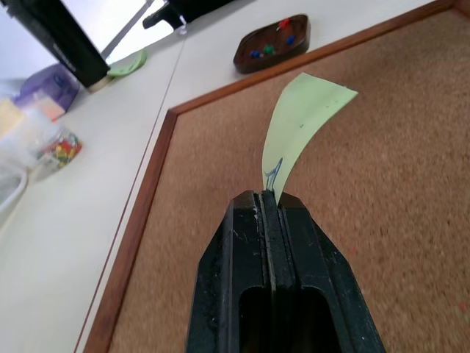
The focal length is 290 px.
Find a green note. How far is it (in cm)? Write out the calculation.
Position in the image: (300, 128)
Opposite edges: (261, 172), (328, 81)
Apparent span = sqrt((328 - 261)**2 + (172 - 81)**2) = 113 px
Physical span ~ 3.7 cm
Depth = focal length * physical span / apparent span = 290 * 3.7 / 113 = 9.5 cm
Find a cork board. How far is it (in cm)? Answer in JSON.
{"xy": [382, 221], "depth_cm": 14.4}
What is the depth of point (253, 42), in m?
0.367
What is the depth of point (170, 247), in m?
0.199
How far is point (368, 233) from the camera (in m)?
0.143
